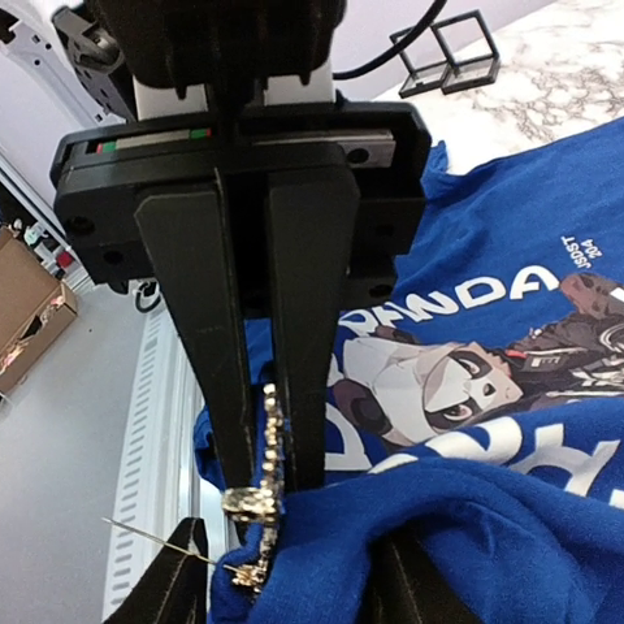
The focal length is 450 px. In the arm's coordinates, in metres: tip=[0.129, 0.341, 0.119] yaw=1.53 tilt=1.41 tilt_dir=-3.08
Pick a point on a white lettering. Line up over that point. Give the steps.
White lettering: at (584, 467)
Going straight down, the gripper lands at: (276, 536)
Error right in the picture: about 0.071 m
Error up in the picture: about 0.002 m
Picture right, in the arm's axes = (cos(yaw), sin(yaw)) = (cos(1.53), sin(1.53)) = (0.041, 0.999)
Picture up, in the arm's axes = (-sin(yaw), cos(yaw)) = (-0.999, 0.041)
Move = error right * picture right + error up * picture up = 0.071 * (0.041, 0.999) + 0.002 * (-0.999, 0.041) = (0.001, 0.071) m
Target = tip + move = (0.129, 0.341) + (0.001, 0.071) = (0.130, 0.412) m
Distance to move = sqrt(0.001^2 + 0.071^2) = 0.071 m
Lined up before the move (within 0.02 m)? 0.071 >= 0.02, so no
